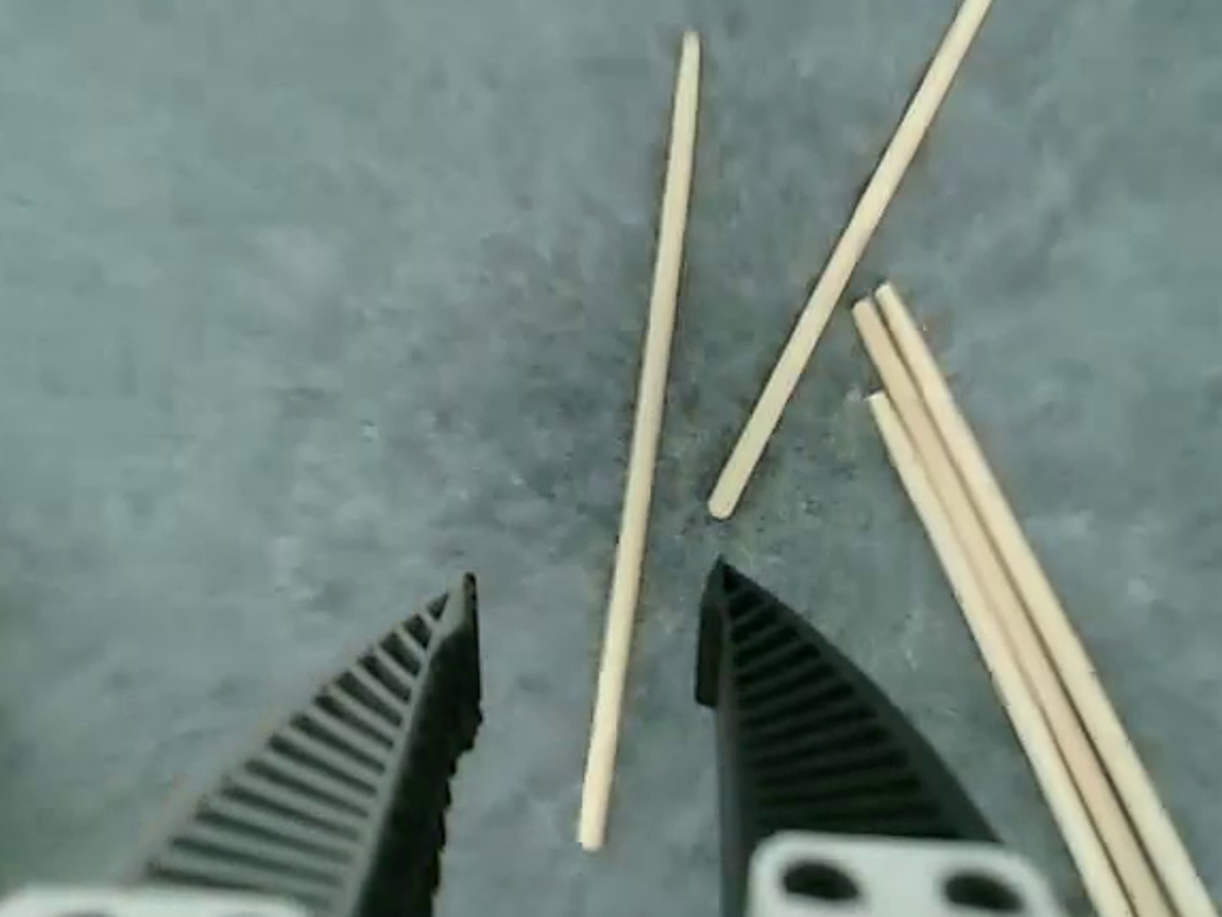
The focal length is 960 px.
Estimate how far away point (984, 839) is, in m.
0.079
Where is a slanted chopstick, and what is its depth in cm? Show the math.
Location: (645, 457)
Endpoints: (590, 850), (697, 34)
Apparent span = sqrt((697 - 590)^2 + (850 - 34)^2) = 823 px
Physical span ≈ 18.7 cm
Distance from the camera = focal length * physical span / apparent span = 960 * 18.7 / 823 = 21.8 cm
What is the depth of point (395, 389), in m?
0.225
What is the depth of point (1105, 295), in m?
0.207
